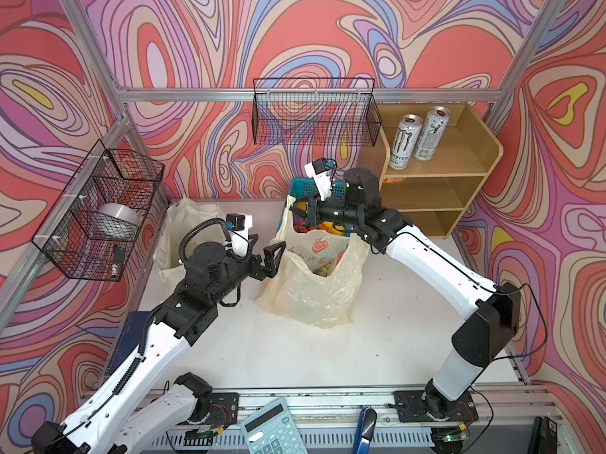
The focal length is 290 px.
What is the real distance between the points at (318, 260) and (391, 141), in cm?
41.5
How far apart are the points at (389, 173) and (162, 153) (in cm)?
82.3
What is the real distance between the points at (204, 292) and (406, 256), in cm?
37.3
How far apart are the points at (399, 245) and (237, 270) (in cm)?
31.6
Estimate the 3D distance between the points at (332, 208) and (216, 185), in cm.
72.7
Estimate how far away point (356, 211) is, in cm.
59.9
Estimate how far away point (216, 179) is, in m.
1.202
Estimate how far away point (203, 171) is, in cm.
117.0
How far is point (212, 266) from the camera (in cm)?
50.1
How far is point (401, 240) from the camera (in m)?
0.544
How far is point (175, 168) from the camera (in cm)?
115.3
